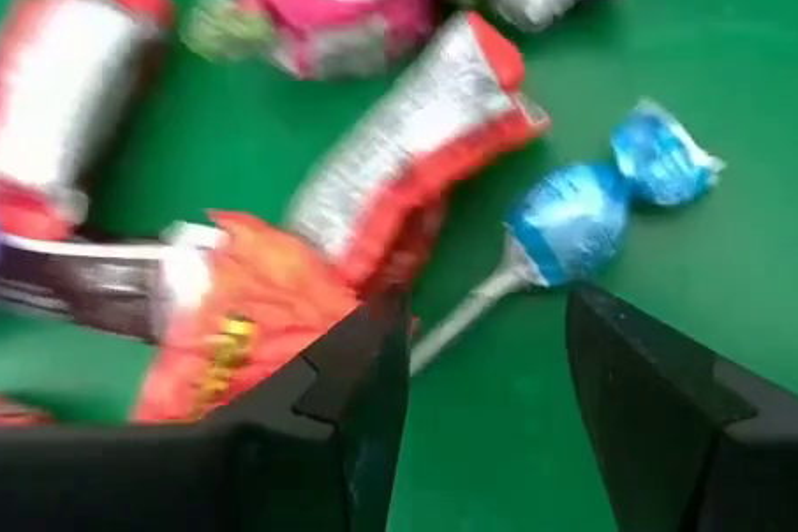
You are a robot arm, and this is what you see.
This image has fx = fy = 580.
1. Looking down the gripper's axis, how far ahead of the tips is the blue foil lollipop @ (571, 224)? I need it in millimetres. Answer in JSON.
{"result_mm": 5}
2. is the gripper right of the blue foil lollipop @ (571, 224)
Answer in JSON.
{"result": false}
